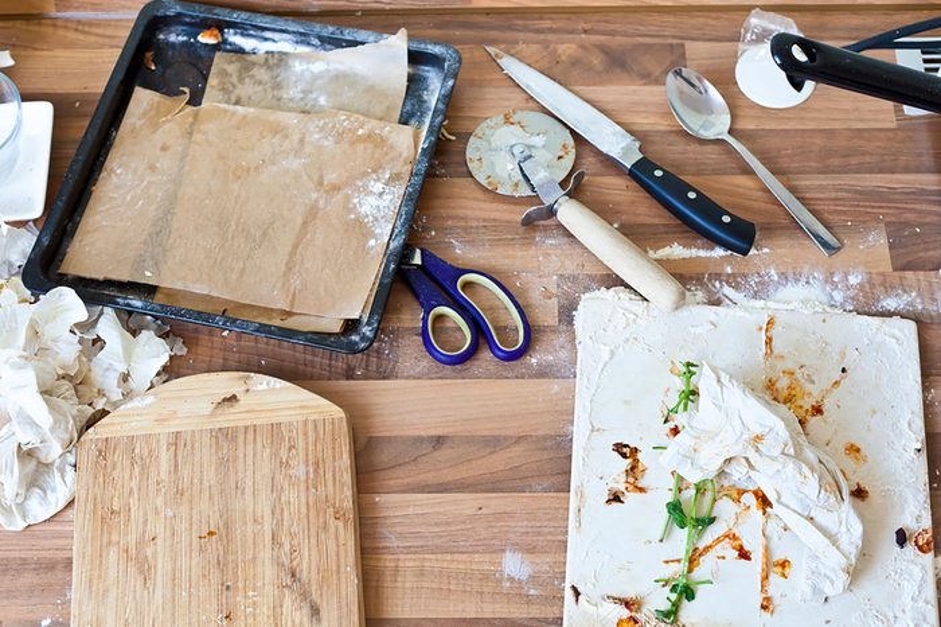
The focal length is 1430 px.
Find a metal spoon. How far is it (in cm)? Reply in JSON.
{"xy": [717, 127], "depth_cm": 123.1}
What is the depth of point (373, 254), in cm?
117.1
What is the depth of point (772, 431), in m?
1.069
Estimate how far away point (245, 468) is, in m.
1.126
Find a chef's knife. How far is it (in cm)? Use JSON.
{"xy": [632, 159], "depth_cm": 120.9}
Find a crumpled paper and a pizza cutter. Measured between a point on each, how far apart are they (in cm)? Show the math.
Crumpled paper: pixel (776, 472), depth ≈ 107.5 cm
Pizza cutter: pixel (542, 172), depth ≈ 120.1 cm
Gap across the image ≈ 29.1 cm
Depth gap = 120.1 − 107.5 = 12.6 cm
Distance = √(gap across the image² + depth gap²) = √(29.1² + 12.6²) = 31.7 cm
